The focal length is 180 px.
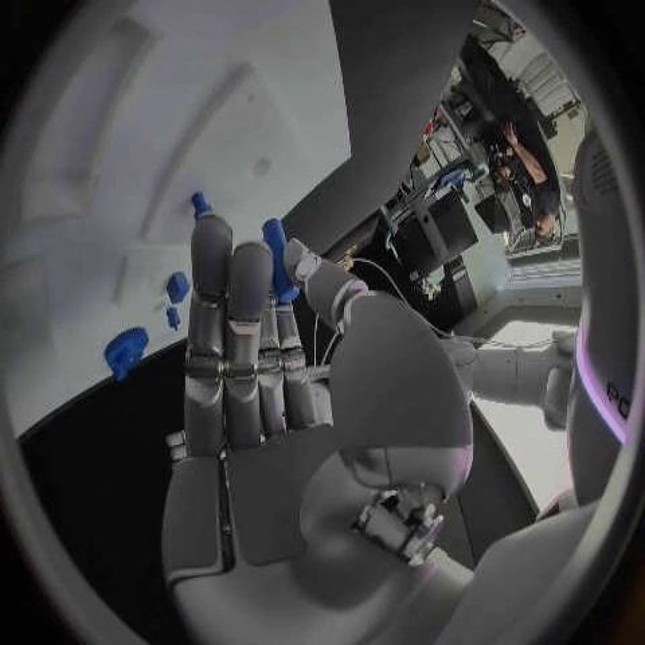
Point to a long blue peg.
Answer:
(277, 262)

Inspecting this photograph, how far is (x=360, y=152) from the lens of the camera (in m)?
0.189

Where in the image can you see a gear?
(124,354)

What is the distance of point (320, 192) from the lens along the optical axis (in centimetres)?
22.5

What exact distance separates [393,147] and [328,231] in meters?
0.227

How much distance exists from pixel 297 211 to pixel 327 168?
70mm

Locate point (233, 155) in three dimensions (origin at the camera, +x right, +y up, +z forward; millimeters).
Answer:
(-55, 86, 89)

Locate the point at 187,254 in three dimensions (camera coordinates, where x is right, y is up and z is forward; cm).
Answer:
(-12.1, 5.0, 13.7)

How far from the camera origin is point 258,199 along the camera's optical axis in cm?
14.9

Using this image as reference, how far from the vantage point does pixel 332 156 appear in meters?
0.163

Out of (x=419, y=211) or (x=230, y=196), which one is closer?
(x=230, y=196)

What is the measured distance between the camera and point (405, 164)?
0.978 feet

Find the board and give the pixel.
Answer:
(148, 120)

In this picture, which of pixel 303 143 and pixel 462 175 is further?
pixel 462 175

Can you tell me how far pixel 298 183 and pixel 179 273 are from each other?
0.467 ft

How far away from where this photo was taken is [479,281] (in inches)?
93.19

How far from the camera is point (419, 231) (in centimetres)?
94.7

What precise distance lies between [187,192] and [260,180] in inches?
2.43

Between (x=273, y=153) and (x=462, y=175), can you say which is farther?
(x=462, y=175)

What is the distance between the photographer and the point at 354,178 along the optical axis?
0.797 feet
